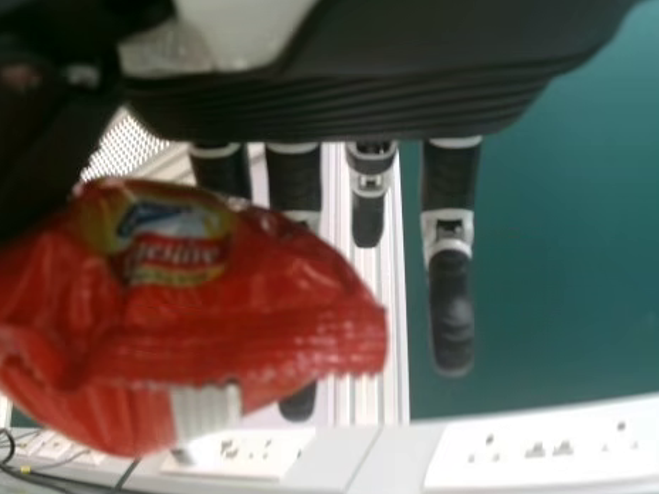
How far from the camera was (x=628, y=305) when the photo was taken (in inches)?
16.42

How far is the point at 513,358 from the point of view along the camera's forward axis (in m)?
0.47

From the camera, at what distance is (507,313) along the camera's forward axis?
483 millimetres

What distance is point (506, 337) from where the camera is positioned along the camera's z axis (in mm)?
478

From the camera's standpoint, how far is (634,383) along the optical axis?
0.39 metres

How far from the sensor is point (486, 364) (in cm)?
48.2
